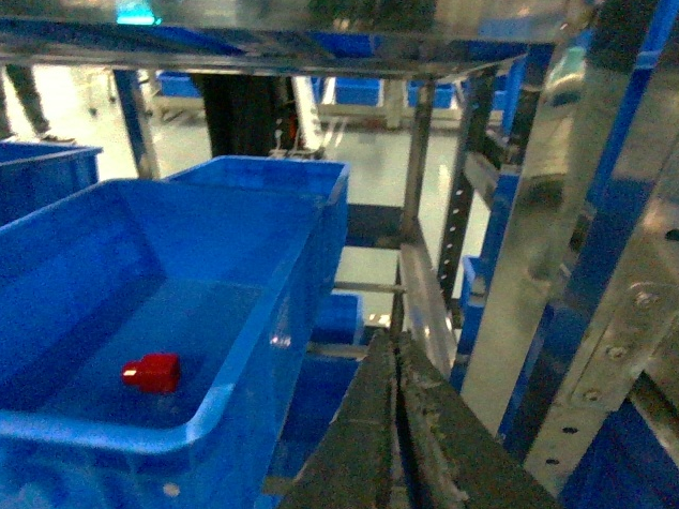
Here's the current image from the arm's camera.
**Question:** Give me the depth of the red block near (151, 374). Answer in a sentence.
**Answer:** The picture puts the red block near (151, 374) at a depth of 47.1 cm.

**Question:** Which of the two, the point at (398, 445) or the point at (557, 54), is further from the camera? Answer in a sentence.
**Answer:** When the point at (398, 445) and the point at (557, 54) are compared by camera distance, the farther is the point at (557, 54).

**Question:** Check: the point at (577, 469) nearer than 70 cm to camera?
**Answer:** Yes.

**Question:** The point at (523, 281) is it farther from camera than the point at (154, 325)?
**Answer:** No.

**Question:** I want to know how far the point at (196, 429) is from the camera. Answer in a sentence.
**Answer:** The range from the camera to the point at (196, 429) is 23.6 cm.

